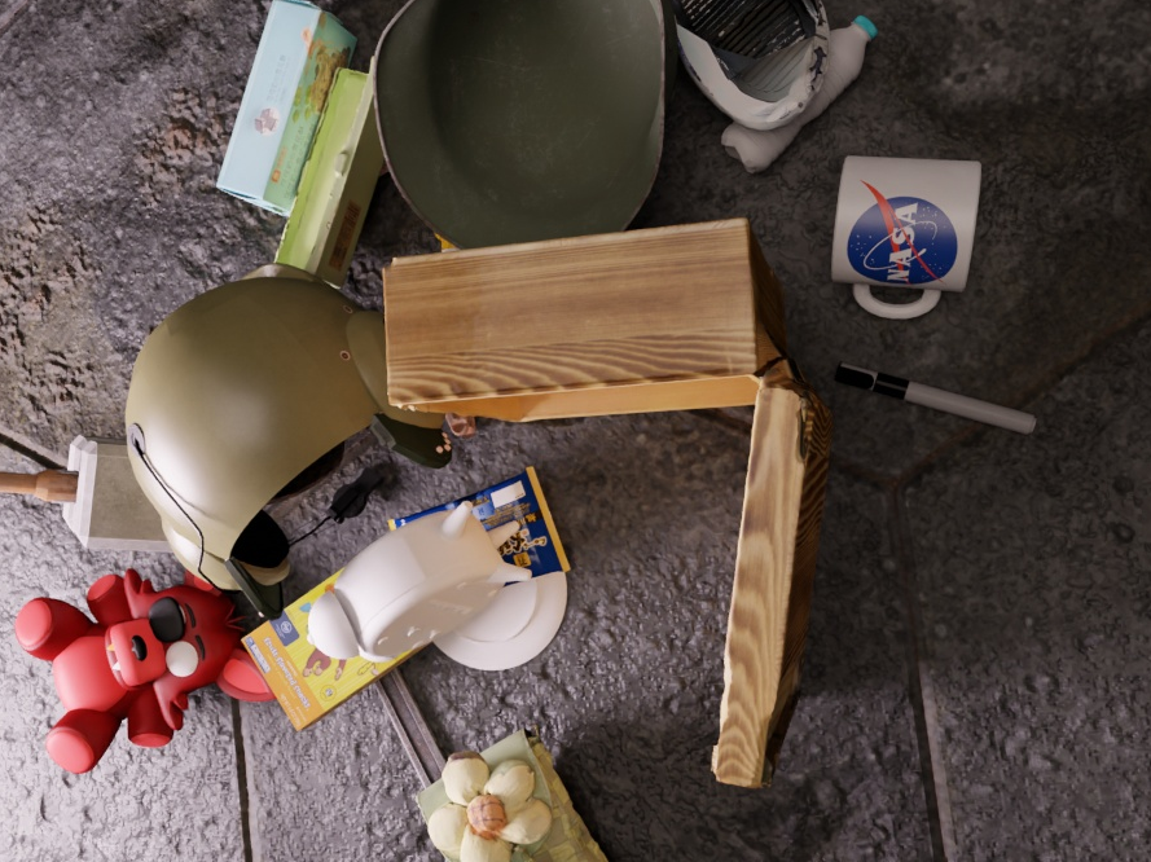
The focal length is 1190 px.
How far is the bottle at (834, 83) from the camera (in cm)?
90.5
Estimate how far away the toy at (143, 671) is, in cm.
103.7
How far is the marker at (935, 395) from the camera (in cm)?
87.4
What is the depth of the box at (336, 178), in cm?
100.3
